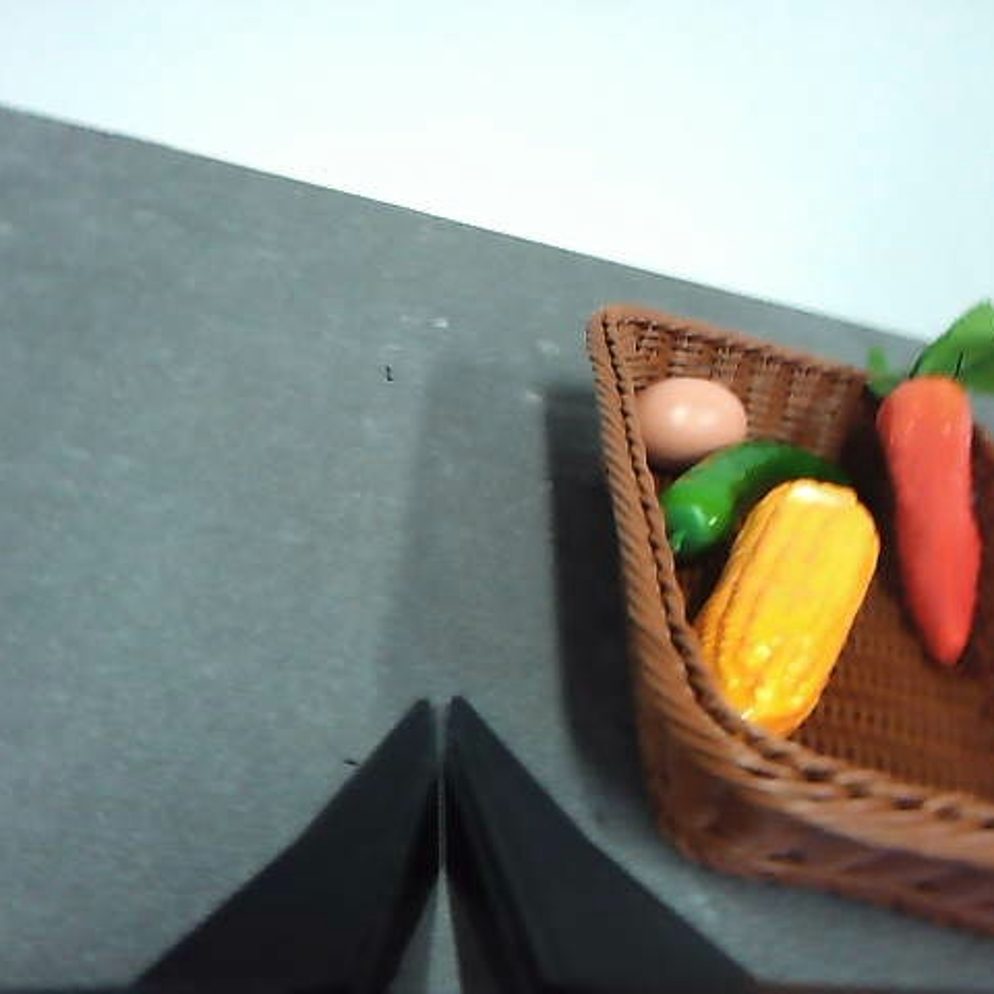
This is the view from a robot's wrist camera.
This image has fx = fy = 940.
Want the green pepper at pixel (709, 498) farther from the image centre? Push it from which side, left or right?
left

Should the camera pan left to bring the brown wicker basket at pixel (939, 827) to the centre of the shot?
no

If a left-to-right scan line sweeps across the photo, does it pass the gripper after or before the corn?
before

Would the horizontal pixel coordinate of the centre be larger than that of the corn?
no

